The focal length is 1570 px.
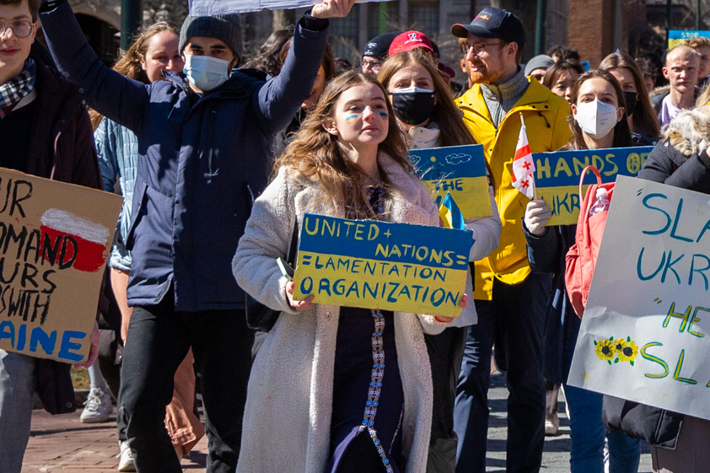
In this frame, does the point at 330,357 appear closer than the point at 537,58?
Yes

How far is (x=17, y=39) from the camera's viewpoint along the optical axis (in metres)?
5.08

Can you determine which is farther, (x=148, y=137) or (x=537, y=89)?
(x=537, y=89)

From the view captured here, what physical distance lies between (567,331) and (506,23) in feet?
4.88

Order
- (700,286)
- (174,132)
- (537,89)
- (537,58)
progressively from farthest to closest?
(537,58) > (537,89) > (174,132) > (700,286)

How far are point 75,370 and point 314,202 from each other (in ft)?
22.5

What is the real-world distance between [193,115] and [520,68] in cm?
247

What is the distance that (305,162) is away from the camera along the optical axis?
5159 millimetres

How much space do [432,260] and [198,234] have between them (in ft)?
3.38

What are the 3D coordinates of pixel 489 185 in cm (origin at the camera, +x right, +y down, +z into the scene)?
(52, -19, 606)

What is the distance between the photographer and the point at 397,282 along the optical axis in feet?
16.2

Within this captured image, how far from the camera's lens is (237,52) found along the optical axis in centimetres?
629

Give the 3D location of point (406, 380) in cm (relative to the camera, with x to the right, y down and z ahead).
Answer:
(16, 46, 505)

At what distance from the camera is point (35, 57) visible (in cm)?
528

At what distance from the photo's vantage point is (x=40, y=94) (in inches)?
205

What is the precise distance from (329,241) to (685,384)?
1.17 metres

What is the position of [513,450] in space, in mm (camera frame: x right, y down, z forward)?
(691, 936, 6879)

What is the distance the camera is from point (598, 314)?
478 cm

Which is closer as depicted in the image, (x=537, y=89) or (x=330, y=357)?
(x=330, y=357)

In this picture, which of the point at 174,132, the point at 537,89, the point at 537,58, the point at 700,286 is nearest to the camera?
the point at 700,286

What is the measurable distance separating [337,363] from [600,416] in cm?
132

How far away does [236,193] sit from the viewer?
5713mm

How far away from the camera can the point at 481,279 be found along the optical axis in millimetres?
6667
